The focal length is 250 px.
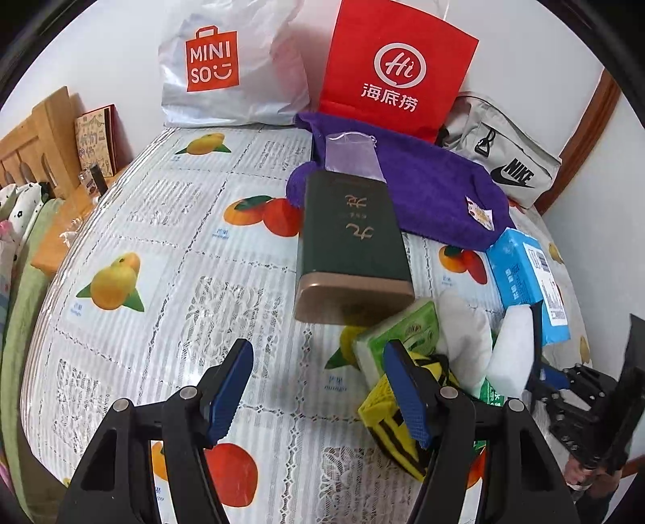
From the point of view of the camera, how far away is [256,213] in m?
0.25

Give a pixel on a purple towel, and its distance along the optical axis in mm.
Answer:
[427,190], 332 mm

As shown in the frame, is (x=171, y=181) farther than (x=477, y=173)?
No

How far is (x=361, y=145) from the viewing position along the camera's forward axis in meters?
0.32

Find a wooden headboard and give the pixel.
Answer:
(36,137)

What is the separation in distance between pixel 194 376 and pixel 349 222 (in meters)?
0.16

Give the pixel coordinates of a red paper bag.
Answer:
(395, 69)

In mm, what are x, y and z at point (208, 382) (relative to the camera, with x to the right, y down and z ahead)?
(-40, 37, 79)

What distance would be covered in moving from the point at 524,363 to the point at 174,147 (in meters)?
0.51

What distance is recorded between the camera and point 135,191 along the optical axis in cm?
23.7

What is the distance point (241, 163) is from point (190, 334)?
22.7cm

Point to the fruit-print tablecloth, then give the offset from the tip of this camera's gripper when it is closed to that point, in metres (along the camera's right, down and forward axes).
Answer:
(169, 282), offset (-0.131, -0.032, 0.060)

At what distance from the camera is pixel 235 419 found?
15.0 cm

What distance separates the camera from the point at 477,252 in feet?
0.95

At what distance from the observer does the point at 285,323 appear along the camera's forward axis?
196 mm

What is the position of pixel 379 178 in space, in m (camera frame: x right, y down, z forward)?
(0.082, -0.136, 0.304)

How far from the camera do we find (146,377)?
0.15 metres

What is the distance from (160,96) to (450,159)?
2.157 feet

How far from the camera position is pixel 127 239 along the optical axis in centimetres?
20.2

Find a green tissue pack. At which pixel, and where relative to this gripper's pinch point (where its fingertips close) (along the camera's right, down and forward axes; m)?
(403,331), offset (0.061, 0.001, 0.035)

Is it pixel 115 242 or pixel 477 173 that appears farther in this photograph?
pixel 477 173

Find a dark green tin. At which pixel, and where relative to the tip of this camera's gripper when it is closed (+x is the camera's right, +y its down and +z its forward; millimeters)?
[351, 242], offset (23, -61, 39)
